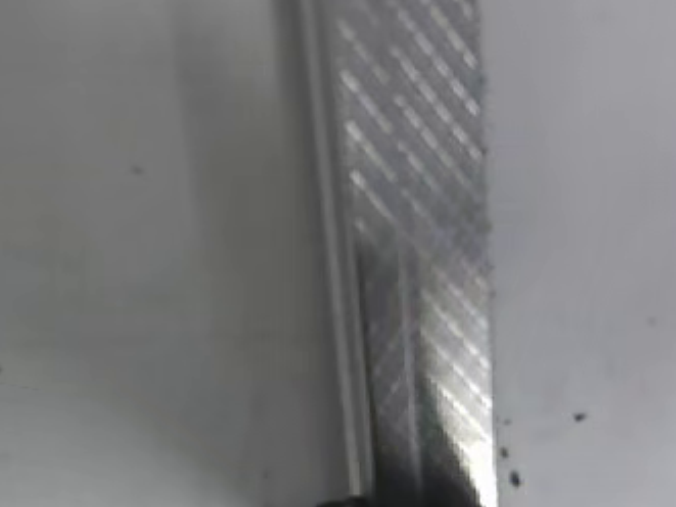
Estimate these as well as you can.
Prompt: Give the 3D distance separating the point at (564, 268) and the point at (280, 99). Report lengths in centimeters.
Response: About 3.7 centimeters apart.

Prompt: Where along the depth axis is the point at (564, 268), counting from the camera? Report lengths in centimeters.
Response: Around 11.3 centimeters.

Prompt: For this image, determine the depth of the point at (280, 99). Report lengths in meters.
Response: I'd estimate 0.102 meters.

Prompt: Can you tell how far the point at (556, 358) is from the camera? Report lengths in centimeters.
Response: I'd estimate 11.5 centimeters.

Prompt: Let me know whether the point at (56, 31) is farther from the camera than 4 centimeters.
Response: yes

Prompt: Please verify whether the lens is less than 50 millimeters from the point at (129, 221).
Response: no

